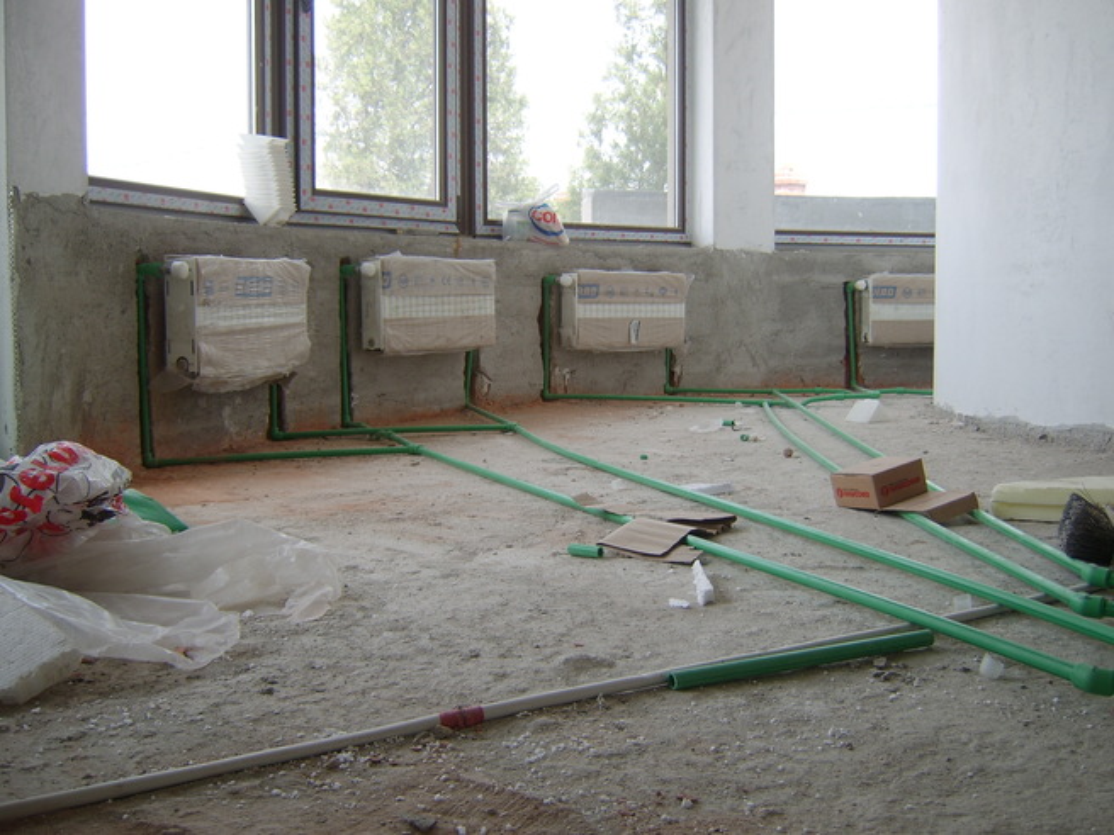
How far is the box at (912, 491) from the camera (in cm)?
193.2
